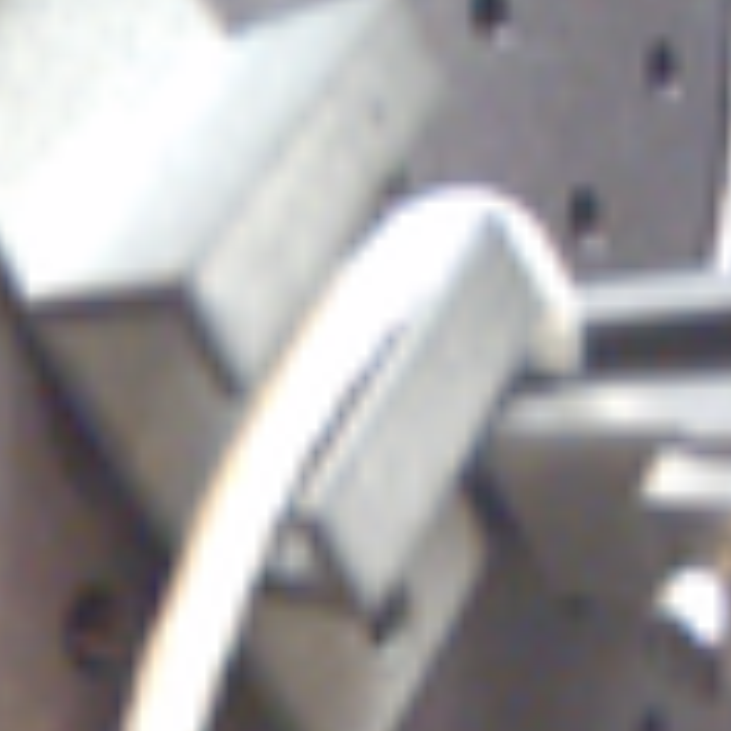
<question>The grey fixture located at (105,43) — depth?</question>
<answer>0.113 metres</answer>
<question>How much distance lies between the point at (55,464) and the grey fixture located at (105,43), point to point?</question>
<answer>0.029 metres</answer>
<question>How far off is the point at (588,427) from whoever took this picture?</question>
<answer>0.119 metres</answer>
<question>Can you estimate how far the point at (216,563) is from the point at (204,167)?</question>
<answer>0.024 metres</answer>
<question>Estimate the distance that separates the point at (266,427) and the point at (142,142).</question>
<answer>0.023 metres</answer>
